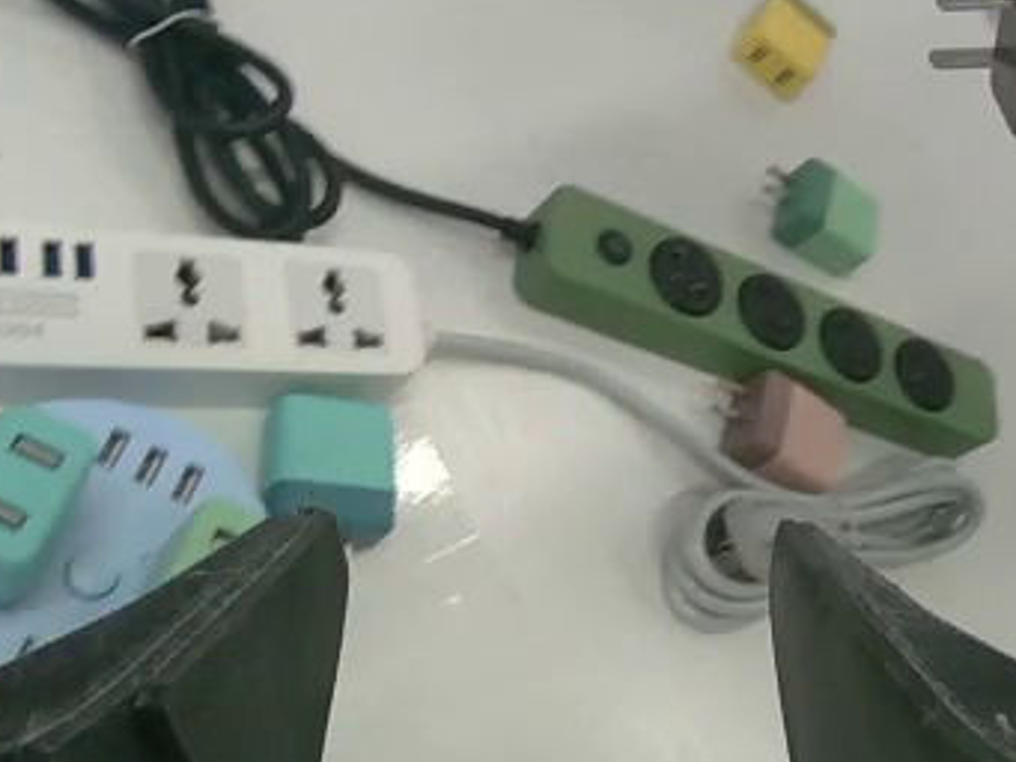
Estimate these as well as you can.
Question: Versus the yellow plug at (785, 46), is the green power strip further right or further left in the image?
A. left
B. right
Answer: A.

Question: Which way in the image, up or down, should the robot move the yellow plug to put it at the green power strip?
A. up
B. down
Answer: B.

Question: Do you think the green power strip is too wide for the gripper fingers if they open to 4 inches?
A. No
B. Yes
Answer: A.

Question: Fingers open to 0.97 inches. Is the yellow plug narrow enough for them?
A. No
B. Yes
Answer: A.

